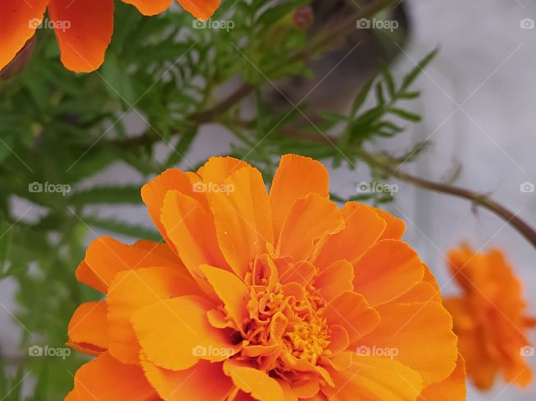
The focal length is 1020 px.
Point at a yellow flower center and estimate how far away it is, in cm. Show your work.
Pixel: (283, 319)
Edges: (257, 258), (302, 364)
Size in pixels = sqrt((302 - 257)^2 + (364 - 258)^2) = 115 px
Real size ≈ 1.6 cm
Depth = focal length * real size / size in pixels = 1020 * 1.6 / 115 = 14.2 cm
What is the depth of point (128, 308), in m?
0.131
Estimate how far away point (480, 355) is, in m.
0.243
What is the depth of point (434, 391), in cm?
14.2
